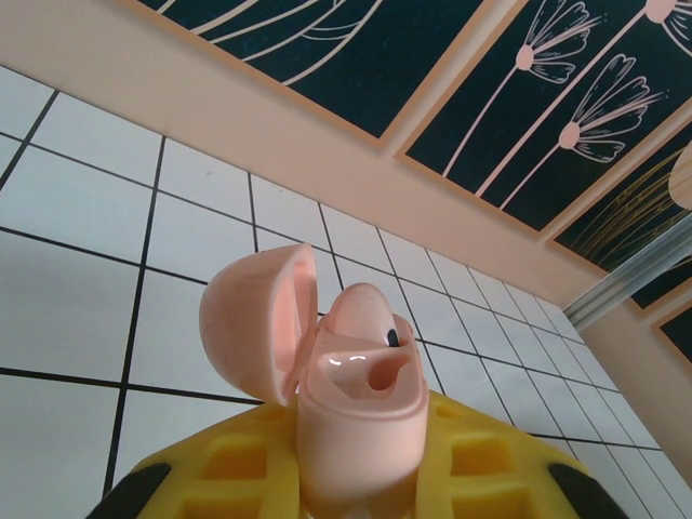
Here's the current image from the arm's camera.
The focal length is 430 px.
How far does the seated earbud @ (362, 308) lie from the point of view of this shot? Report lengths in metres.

About 0.083 metres

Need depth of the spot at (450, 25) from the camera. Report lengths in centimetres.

About 44.1 centimetres

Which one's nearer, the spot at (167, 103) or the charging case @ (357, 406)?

The charging case @ (357, 406)

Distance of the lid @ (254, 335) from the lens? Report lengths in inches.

About 2.5 inches

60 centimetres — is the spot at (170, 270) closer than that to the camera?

Yes

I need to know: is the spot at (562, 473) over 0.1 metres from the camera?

No

